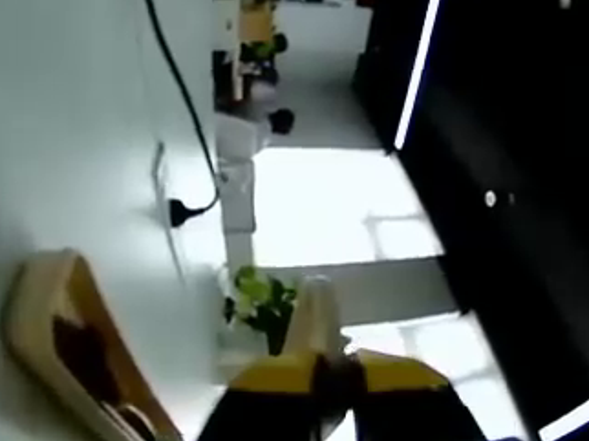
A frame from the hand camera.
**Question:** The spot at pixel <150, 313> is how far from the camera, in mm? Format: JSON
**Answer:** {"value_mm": 330}

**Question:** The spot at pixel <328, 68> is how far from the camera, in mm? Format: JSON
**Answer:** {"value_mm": 5211}

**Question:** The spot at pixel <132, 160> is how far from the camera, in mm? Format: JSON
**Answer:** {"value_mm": 288}

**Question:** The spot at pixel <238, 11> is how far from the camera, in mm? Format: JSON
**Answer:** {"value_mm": 2421}

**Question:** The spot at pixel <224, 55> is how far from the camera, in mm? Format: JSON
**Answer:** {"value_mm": 2888}

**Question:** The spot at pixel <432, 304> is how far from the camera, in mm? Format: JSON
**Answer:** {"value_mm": 3056}

